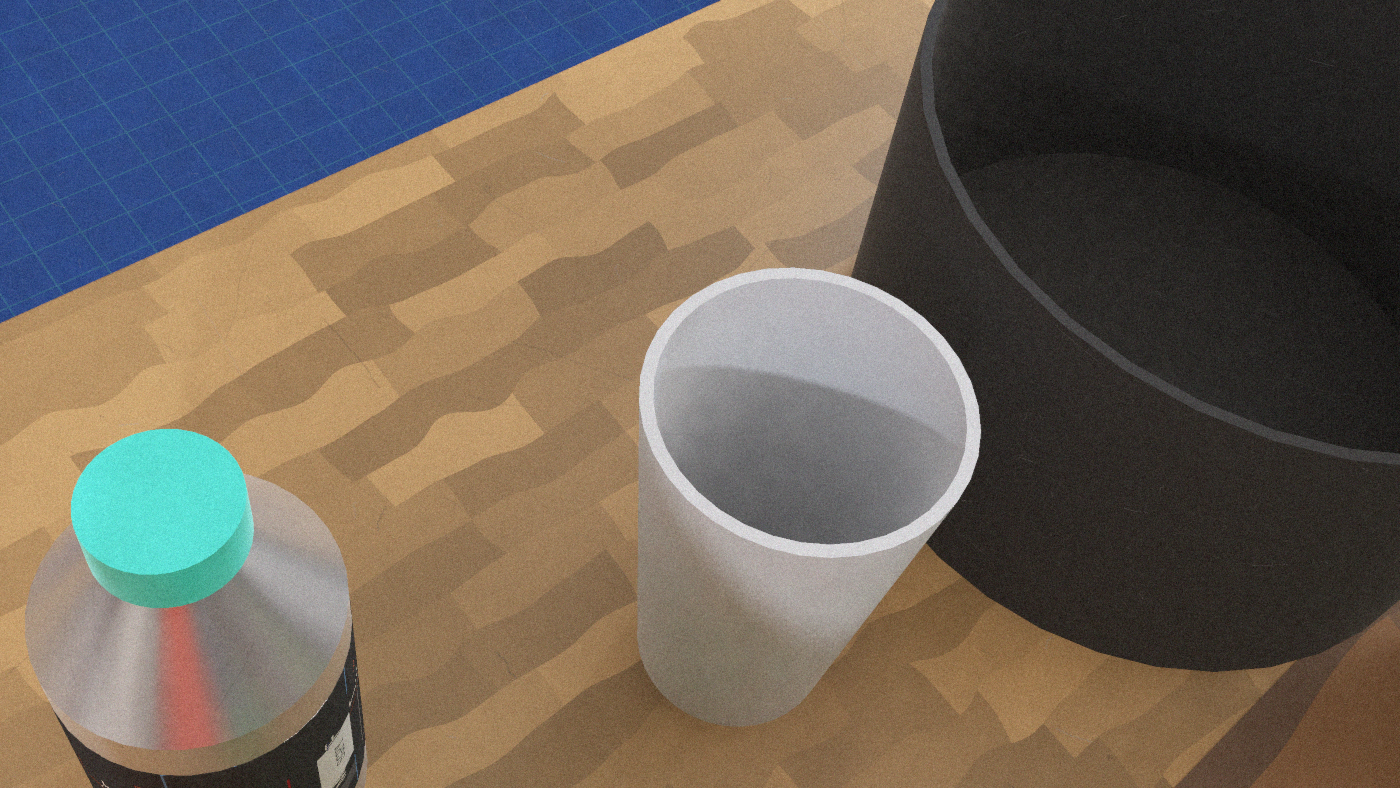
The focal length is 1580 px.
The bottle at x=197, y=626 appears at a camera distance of 29.0cm.
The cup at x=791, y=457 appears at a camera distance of 40.3cm.
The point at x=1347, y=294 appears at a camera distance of 52.4cm.
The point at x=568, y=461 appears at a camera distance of 45.4cm.
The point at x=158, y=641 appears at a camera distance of 28.9cm.
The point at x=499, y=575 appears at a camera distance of 43.0cm.
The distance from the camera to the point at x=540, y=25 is 180.5cm.
